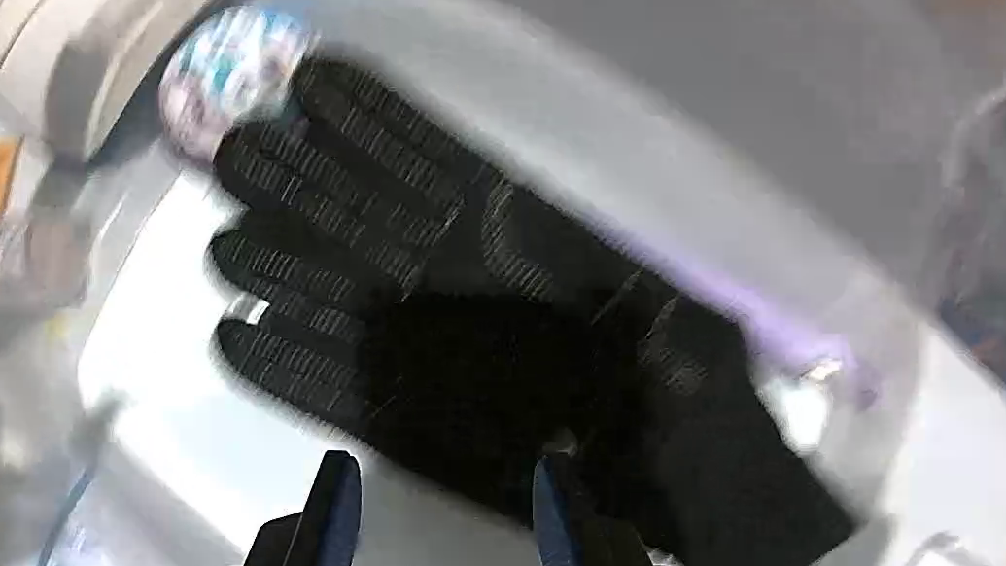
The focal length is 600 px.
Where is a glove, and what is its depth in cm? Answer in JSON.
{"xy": [445, 318], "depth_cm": 19.8}
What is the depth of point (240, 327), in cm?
21.2
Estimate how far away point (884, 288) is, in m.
0.220
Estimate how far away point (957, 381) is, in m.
0.208
